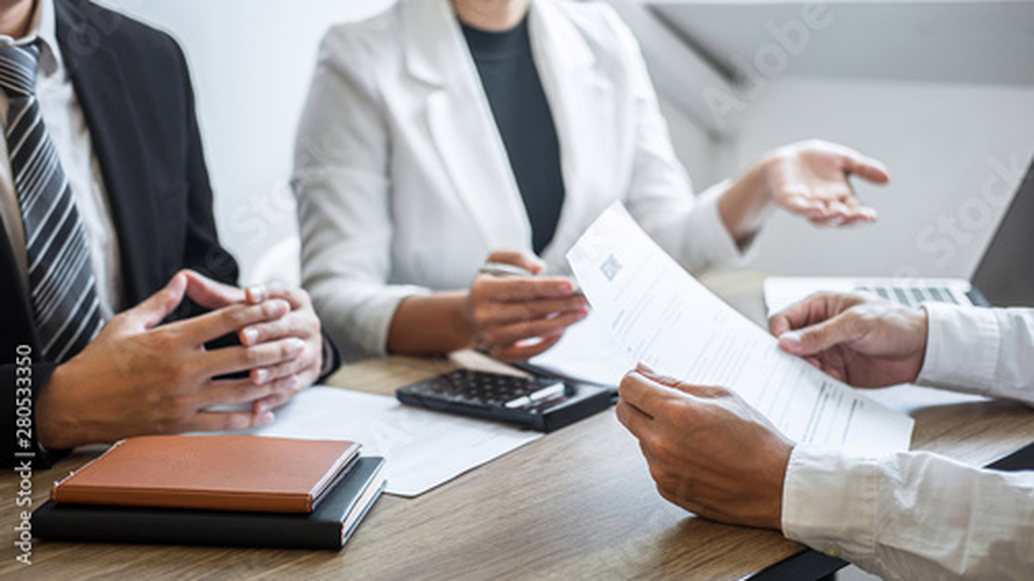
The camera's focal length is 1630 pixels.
From the lens, the brown leather notebook @ <211, 474> is about 95.9 cm away.
The camera's distance to the black notebook @ <220, 524> comes out to 93.2 cm.
Judging by eye, the spot at pixel <112, 416> is 107.9 cm from the camera.
From the black calculator @ <507, 398> to the shirt cuff @ <832, 501> it is 28.0 cm.
